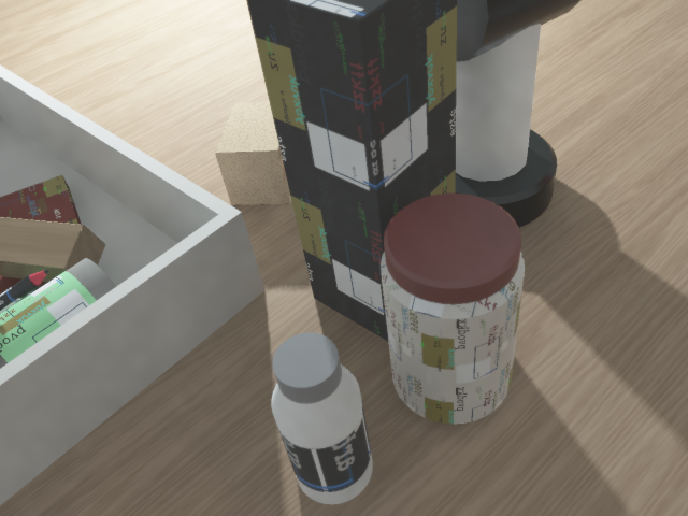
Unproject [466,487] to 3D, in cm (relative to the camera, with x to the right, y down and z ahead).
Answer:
(6.6, 12.3, 34.7)

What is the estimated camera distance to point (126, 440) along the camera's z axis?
0.393m

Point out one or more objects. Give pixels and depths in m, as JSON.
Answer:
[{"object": "jar", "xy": [452, 304], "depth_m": 0.300}, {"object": "block", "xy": [37, 247], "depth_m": 0.449}, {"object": "box", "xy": [253, 157], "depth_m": 0.498}, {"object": "bottle", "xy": [320, 419], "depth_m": 0.295}]

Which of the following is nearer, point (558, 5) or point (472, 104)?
point (558, 5)

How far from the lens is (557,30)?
67.9 cm

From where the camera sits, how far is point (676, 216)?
0.469 meters

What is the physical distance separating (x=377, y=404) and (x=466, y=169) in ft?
0.605

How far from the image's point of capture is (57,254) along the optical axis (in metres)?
0.442

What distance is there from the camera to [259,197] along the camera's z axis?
52.7 centimetres

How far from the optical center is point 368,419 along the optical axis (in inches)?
15.07

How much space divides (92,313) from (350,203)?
0.514 feet

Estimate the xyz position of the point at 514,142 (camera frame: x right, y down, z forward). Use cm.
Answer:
(11.9, -8.0, 44.8)

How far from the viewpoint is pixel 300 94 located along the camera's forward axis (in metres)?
0.320

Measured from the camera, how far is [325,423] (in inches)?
11.67

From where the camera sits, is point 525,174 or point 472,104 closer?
point 472,104

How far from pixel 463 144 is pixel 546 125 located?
150 mm

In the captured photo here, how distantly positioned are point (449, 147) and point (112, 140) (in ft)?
0.861

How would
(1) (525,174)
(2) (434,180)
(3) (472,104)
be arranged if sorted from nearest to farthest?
(2) (434,180), (3) (472,104), (1) (525,174)
